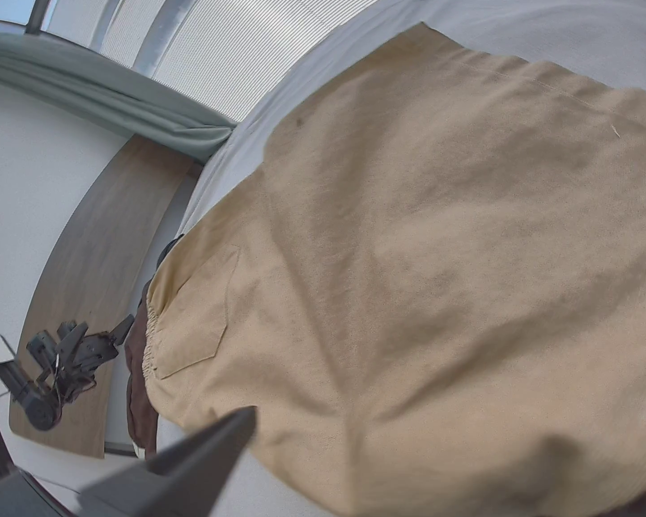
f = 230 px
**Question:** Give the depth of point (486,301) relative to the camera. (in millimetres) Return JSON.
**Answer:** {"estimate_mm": 65}

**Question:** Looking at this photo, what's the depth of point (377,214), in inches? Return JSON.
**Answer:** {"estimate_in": 4.7}

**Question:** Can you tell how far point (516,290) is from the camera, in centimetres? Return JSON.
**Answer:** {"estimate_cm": 5.9}

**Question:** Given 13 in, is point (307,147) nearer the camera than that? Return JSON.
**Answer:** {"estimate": true}

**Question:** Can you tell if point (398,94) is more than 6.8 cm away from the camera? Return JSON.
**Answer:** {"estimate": true}

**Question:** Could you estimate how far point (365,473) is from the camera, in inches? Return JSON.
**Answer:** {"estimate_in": 2.5}

